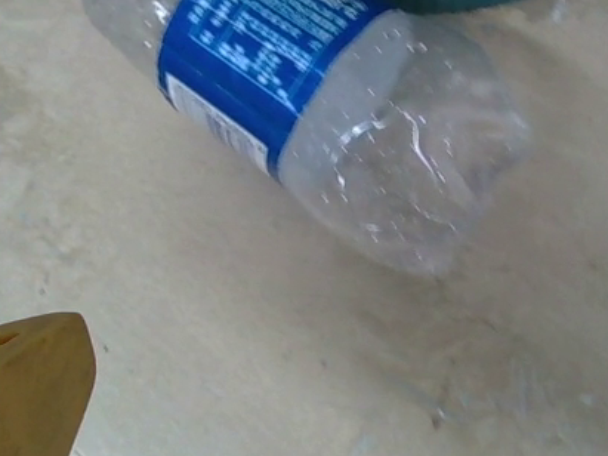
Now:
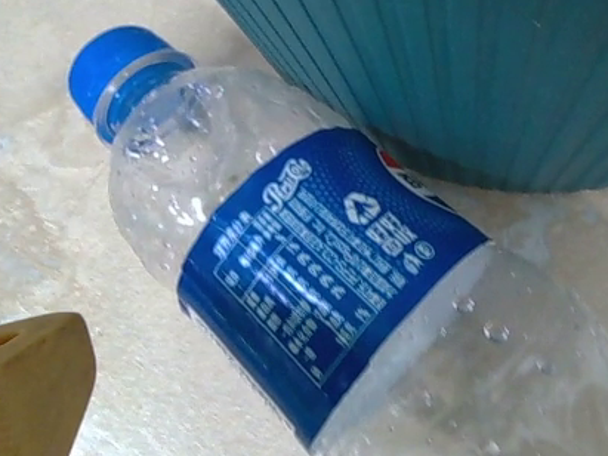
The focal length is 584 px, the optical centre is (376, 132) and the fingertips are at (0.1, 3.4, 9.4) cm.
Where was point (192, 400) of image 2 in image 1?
[164, 198]
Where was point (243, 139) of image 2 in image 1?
out of view
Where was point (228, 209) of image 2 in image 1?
out of view
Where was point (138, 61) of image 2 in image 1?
out of view
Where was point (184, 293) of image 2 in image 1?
[164, 63]
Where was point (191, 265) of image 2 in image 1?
[169, 36]
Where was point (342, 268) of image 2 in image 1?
[297, 17]
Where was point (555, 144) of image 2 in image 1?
out of view
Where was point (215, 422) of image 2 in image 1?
[186, 214]
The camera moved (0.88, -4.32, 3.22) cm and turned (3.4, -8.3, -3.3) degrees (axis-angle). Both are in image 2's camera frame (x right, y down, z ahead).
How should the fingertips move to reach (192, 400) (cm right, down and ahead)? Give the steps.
In image 1: (164, 198)
Lens distortion: small
Corrected for the turn = (164, 198) rotated by (-3.4, 8.3, 3.3) degrees = (250, 220)
Disparity in y = 220 - 400 = -180 px
Pixels from centre = 220 - 132 = 88 px
Depth = (focal length * move down - pixels from centre * move ahead) / disparity = (584 * (-4.32) - 88 * 3.22) / (-180) = (-2522.88 - 283.36) / (-180) = -2806.24 / (-180) = 15.6 cm
Right of the camera = (x - centre x) * depth / focal length = (192 - 376) * 15.6 / 584 = -4.9 cm
Down from the camera = (y - centre y) * depth / focal length = (400 - 132) * 15.6 / 584 = 7.2 cm
From the fingertips = (right, down, depth) - fingertips = (-4.9, 7.2, 15.6) - (0.1, 3.4, 9.4) = (-5.0, 3.8, 6.2) cm
Is that point where the fingertips would close? no
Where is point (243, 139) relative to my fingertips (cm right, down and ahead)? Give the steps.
In image 1: out of view, so can't triangulate
Depth by eye ~ 11.9 cm
Right of the camera = (x - centre x) * depth / focal length = (243 - 376) * 11.9 / 584 = -2.7 cm
Down from the camera = (y - centre y) * depth / focal length = (139 - 132) * 11.9 / 584 = 0.1 cm
From the fingertips = (right, down, depth) - fingertips = (-2.7, 0.1, 11.9) - (0.1, 3.4, 9.4) = (-2.8, -3.3, 2.5) cm
Is that point where the fingertips would close? no
